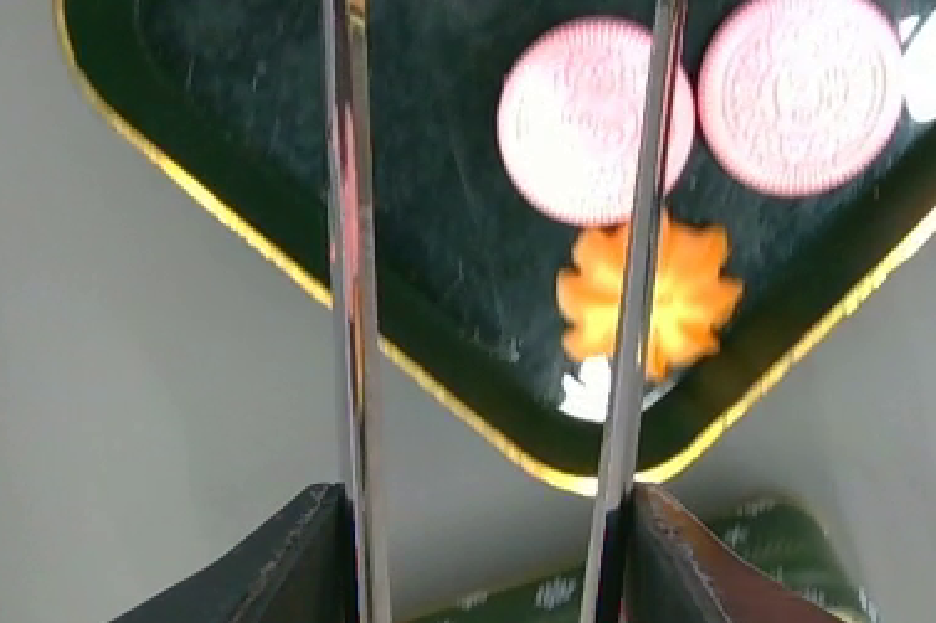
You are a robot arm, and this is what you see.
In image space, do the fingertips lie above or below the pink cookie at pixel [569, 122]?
below
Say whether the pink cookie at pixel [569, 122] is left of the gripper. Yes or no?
no
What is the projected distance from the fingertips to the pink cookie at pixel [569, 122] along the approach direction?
4.2 in
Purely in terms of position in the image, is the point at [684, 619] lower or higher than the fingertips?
lower
